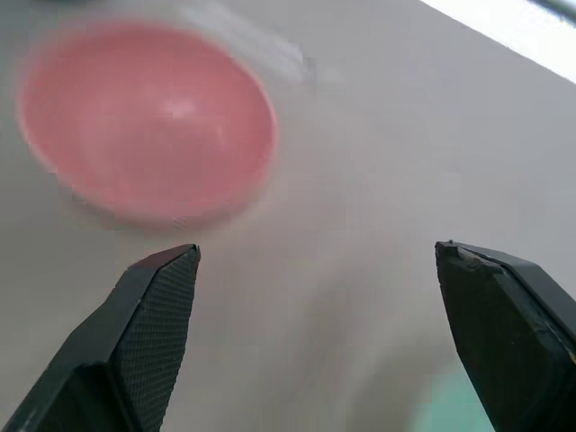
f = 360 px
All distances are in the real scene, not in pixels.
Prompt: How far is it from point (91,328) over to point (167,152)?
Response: 217 millimeters

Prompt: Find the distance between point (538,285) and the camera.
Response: 68 millimeters

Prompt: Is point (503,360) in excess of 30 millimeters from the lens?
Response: yes

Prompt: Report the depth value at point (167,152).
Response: 262 millimeters

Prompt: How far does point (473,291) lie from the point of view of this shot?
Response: 80 millimeters

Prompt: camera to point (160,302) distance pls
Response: 74 millimeters

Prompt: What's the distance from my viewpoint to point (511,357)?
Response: 67 millimeters

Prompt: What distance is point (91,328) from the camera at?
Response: 62 millimeters

